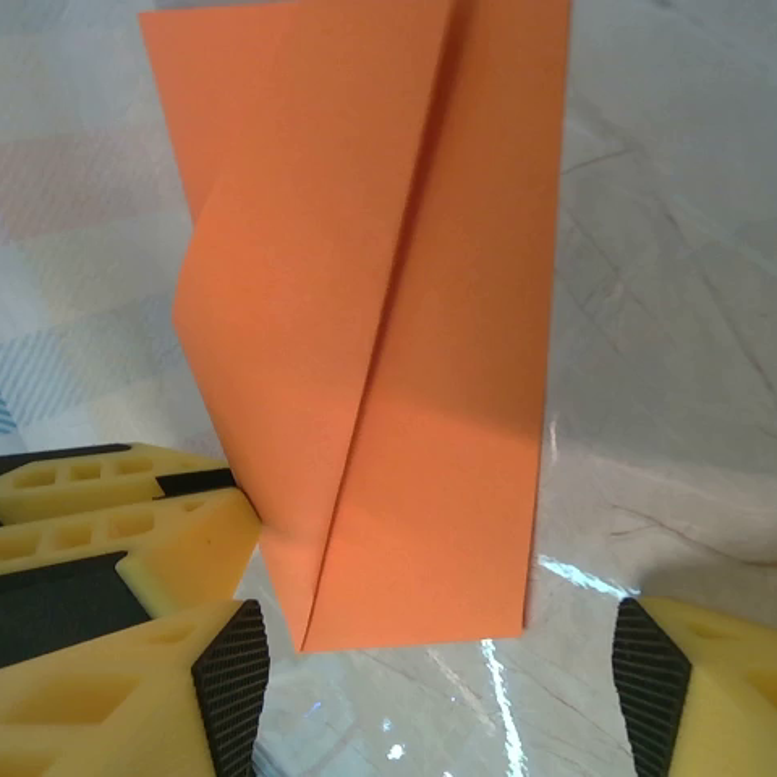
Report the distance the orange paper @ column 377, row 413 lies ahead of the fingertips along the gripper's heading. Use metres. about 0.036 metres
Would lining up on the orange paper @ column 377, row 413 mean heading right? no
